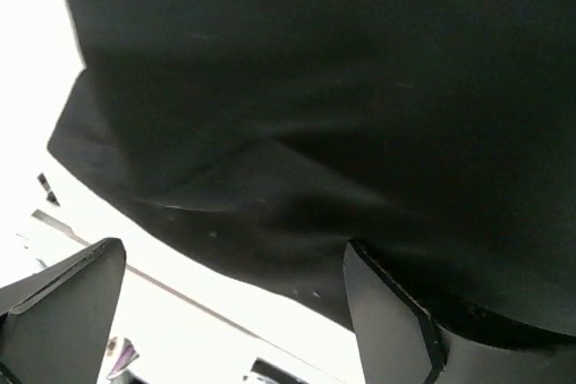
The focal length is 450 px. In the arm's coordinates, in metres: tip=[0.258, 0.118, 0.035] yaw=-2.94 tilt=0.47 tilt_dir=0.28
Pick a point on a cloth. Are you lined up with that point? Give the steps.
Cloth: at (347, 93)
Where the gripper would land: (253, 214)
Gap right in the picture ~ 0.022 m
Gap up in the picture ~ 0.060 m
Picture right, in the arm's axes = (cos(yaw), sin(yaw)) = (cos(-2.94), sin(-2.94)) = (-0.980, -0.200)
Picture up, in the arm's axes = (-sin(yaw), cos(yaw)) = (0.200, -0.980)
Move = gap right * picture right + gap up * picture up = 0.022 * (-0.980, -0.200) + 0.060 * (0.200, -0.980) = (-0.010, -0.063) m
Goal = tip + move = (0.258, 0.118) + (-0.010, -0.063) = (0.248, 0.055) m
Length of the move = sqrt((-0.010)**2 + (-0.063)**2) = 0.064 m
Lined up (within 0.02 m)? 0.064 >= 0.02, so no
